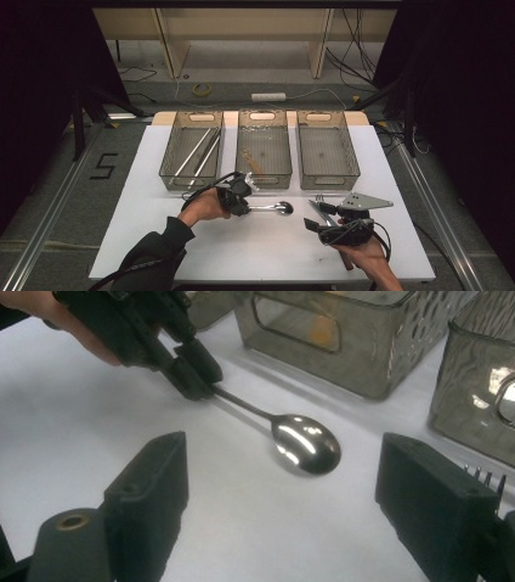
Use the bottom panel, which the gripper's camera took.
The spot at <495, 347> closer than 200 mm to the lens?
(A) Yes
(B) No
A
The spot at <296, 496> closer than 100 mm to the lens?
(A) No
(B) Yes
A
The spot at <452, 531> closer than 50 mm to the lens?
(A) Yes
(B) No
B
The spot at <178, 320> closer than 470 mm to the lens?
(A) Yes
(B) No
A
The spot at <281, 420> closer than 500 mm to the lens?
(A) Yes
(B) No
A
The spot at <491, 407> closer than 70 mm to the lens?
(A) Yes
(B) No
B
